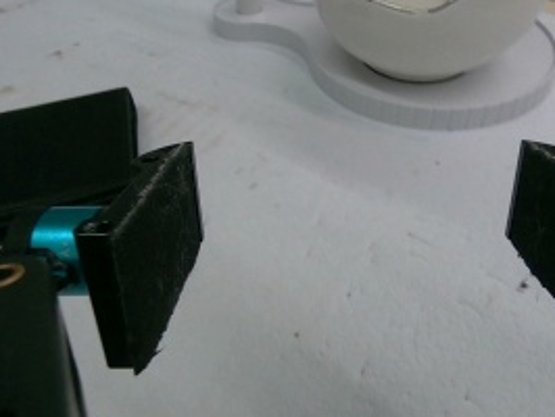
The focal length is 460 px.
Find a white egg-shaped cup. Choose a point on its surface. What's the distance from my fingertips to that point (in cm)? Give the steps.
Where the fingertips would meet: pixel (354, 222), depth: about 11.2 cm
White egg-shaped cup: pixel (412, 28), depth: about 22.5 cm
Ahead = object depth - fingertip depth = 22.5 - 11.2 = 11.3 cm
Right of the fingertips: about 3.8 cm
Down from the fingertips: about -9.0 cm
Straight-line distance = sqrt(ahead^2 + right^2 + down^2) = sqrt(11.3^2 + 3.8^2 + (-9.0)^2) = 14.9 cm
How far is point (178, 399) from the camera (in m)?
0.16
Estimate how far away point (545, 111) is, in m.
0.27
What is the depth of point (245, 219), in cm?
22.1
